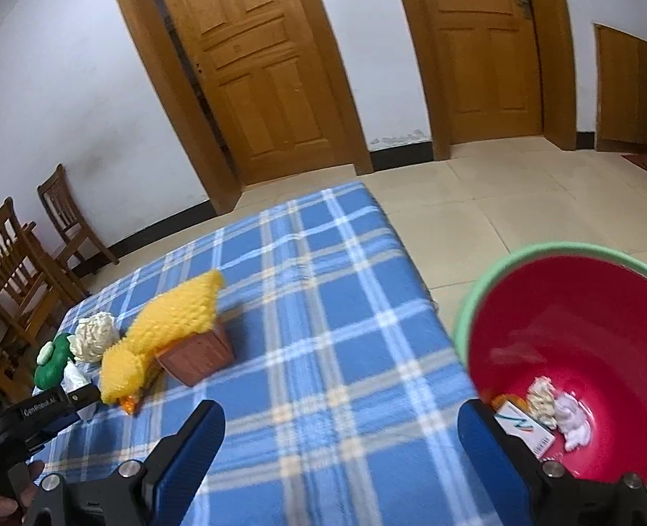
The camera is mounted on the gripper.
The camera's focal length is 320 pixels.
**Question:** how much farther is the point at (x=348, y=232) compared to the point at (x=230, y=430)
[A] 135 mm
[B] 62 mm
**Answer:** A

**Question:** Figure out whether the netting seen at (x=167, y=329) or the point at (x=367, y=280) is nearer the camera.
[A] the point at (x=367, y=280)
[B] the netting seen at (x=167, y=329)
**Answer:** B

**Question:** How far into the scene is the point at (x=436, y=429), counting from the camera?
[A] 147 mm
[B] 271 mm
**Answer:** A

**Question:** Guess how far the point at (x=265, y=331) is from the lens.
[A] 543 mm
[B] 249 mm
**Answer:** B

**Question:** Depth estimate for the point at (x=92, y=410), please.
[A] 486 mm
[B] 235 mm
**Answer:** B

